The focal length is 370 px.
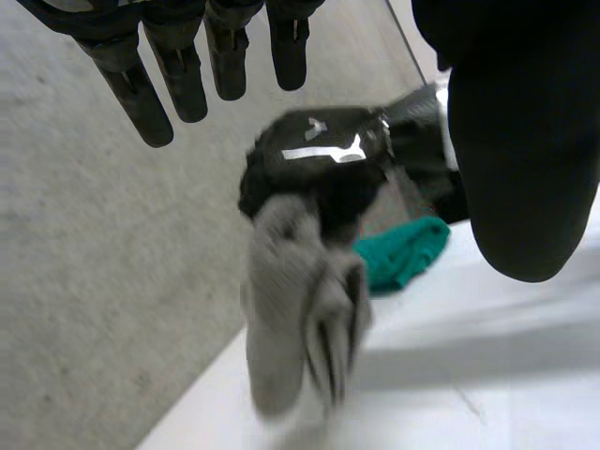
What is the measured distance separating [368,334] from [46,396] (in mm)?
462

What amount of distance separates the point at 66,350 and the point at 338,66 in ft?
4.69

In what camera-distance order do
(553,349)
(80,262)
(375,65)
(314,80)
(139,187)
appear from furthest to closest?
1. (375,65)
2. (314,80)
3. (139,187)
4. (80,262)
5. (553,349)

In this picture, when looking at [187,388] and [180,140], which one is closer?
[187,388]

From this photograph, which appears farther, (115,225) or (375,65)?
(375,65)

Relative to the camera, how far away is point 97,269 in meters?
0.61

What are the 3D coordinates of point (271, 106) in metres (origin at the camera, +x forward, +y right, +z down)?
(1.112, -0.089, -0.369)

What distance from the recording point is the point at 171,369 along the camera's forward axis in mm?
657

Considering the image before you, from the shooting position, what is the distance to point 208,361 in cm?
71.7

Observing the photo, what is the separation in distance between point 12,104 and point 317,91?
979 millimetres

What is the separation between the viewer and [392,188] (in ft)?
5.26

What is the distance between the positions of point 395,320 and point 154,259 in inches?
17.80

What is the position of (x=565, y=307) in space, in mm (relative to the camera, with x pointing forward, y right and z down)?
(374, 272, 81)

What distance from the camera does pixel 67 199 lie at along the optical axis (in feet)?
1.99

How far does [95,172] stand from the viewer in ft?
2.15

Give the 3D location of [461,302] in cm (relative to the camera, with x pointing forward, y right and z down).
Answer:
(47.1, 20.6, 9.5)

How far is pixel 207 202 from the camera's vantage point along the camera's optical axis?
826mm

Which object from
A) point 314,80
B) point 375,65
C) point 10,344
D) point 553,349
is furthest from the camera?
point 375,65

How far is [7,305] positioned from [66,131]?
0.997 feet

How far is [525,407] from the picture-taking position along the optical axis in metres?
0.30

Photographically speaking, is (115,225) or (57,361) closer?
(57,361)

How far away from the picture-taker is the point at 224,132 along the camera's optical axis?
36.66 inches

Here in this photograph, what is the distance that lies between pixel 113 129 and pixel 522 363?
746mm
